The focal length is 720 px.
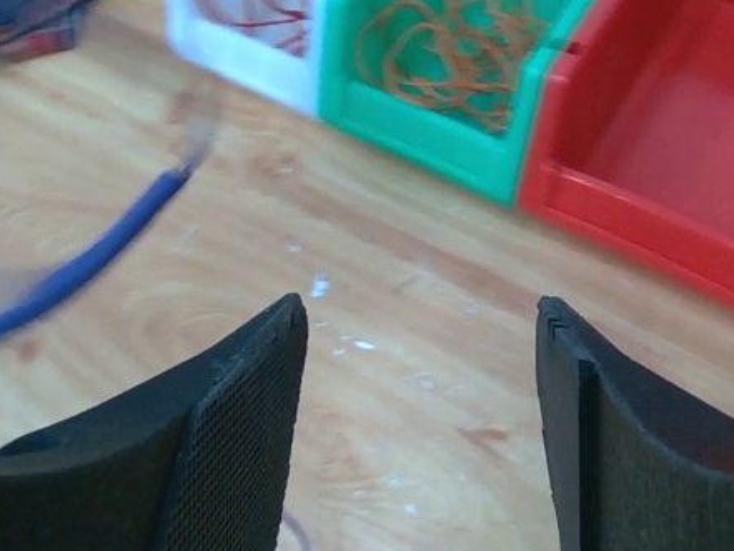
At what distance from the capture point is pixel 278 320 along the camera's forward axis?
131mm

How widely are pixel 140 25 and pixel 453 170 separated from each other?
28.7 centimetres

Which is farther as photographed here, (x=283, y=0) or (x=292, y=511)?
(x=283, y=0)

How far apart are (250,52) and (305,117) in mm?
48

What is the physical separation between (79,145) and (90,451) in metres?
0.444

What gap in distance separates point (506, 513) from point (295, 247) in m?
0.175

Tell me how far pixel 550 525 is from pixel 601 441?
0.758ft

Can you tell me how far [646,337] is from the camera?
31.3 centimetres

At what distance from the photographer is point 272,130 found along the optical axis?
430 mm

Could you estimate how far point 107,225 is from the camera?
1.451 feet

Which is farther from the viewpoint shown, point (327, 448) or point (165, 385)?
point (327, 448)

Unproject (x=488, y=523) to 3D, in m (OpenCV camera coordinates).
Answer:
(0.052, 0.105, 0.307)

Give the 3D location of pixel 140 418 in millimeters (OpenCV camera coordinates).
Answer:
(-26, 16, 88)

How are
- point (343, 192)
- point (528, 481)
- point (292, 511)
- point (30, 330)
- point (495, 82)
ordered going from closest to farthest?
point (528, 481) → point (292, 511) → point (495, 82) → point (343, 192) → point (30, 330)

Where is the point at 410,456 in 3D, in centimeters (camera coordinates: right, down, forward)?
(2.0, 8.1, 32.9)

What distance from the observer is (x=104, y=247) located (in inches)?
17.21

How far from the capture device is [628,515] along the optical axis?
7.5 cm

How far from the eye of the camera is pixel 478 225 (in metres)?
0.361

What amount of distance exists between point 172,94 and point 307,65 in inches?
5.22

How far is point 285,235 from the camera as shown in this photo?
0.398m

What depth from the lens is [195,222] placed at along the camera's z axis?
421 millimetres

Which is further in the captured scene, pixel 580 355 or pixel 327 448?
pixel 327 448

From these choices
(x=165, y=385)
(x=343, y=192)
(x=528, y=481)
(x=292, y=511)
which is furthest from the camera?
(x=343, y=192)
